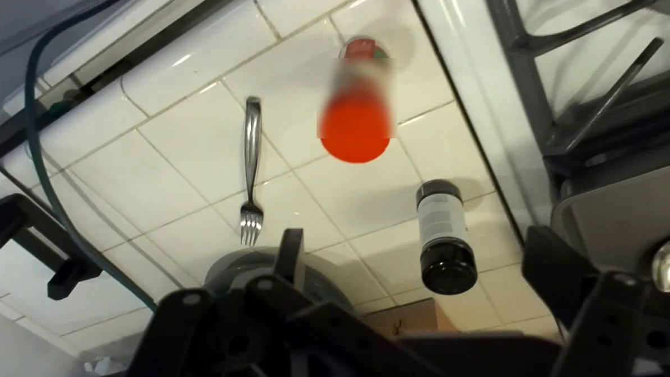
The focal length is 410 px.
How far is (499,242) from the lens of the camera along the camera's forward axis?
443 mm

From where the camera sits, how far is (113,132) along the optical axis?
0.415 m

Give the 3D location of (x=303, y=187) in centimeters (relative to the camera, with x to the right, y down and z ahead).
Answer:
(-3.2, 0.0, 42.9)

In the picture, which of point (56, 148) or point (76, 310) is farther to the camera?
point (76, 310)

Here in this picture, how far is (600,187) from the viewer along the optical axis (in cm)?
30.9

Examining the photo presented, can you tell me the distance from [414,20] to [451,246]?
17.8 cm

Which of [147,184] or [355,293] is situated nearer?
[147,184]

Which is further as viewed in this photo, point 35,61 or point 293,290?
point 35,61

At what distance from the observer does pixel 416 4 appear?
1.028 ft

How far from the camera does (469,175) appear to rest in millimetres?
393

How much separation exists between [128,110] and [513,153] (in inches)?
14.38

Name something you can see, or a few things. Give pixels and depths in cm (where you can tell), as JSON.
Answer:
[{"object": "fork", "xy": [251, 154], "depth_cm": 40.0}, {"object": "cable", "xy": [62, 211]}]

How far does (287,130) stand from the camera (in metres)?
0.388

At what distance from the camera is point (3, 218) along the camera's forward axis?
0.462m

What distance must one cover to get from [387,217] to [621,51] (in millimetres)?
252

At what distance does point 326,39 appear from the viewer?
330 mm

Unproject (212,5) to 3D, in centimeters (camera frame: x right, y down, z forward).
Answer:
(-10.7, -15.9, 36.0)

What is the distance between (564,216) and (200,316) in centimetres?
32.1
